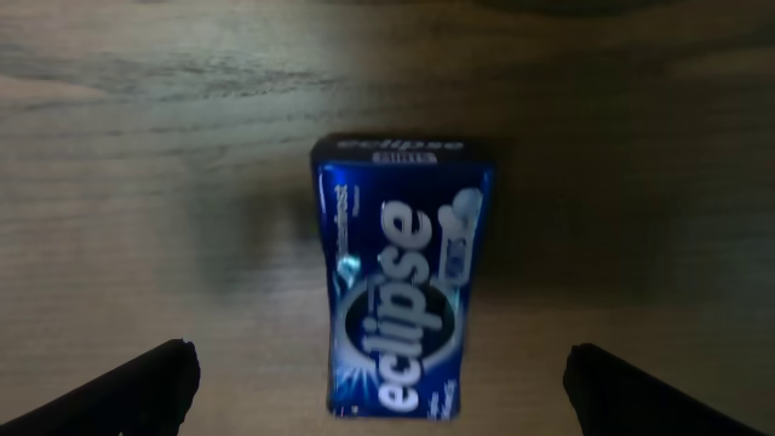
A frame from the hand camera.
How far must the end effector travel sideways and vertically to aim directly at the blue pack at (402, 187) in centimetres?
0.3 right, 4.2 up

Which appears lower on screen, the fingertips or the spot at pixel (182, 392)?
the spot at pixel (182, 392)

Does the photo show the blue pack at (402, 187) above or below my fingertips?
above

